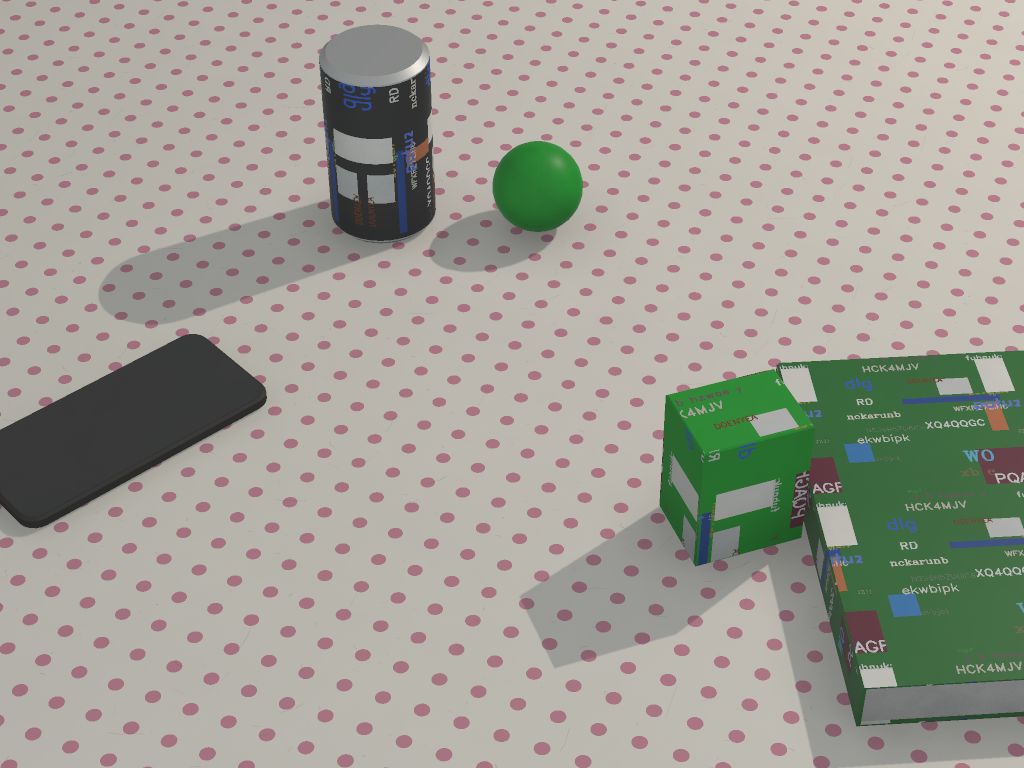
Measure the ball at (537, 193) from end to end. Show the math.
Real size ≈ 5.5 cm
Edge pixels: (537, 141), (537, 231)
Size in the image = 231 - 141 = 90 px
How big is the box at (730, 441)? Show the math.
Real size ≈ 9.2 cm
Edge pixels: (716, 383), (757, 549)
Size in the image = √((757 - 716)² + (549 - 383)²) = 171 px
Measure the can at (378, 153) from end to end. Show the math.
Real size ≈ 13.3 cm
Edge pixels: (373, 25), (382, 242)
Size in the image = √((382 - 373)² + (242 - 25)²) = 217 px
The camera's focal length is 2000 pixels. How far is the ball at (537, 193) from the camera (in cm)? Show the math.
Distance = focal length · real size / size in the image = 2000 · 5.5 / 90 = 122.2 cm
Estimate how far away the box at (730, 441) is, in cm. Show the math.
Distance = focal length · real size / size in the image = 2000 · 9.2 / 171 = 107.6 cm
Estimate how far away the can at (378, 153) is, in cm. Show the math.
Distance = focal length · real size / size in the image = 2000 · 13.3 / 217 = 122.6 cm
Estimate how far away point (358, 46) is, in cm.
119.4
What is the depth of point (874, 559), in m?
1.002
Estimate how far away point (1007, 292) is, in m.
1.208
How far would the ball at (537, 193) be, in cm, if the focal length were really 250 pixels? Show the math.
Distance = focal length · real size / size in the image = 250 · 5.5 / 90 = 15.3 cm
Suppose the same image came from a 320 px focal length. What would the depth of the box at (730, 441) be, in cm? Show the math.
Distance = focal length · real size / size in the image = 320 · 9.2 / 171 = 17.2 cm
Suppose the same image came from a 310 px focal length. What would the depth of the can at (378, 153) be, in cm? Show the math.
Distance = focal length · real size / size in the image = 310 · 13.3 / 217 = 19.0 cm
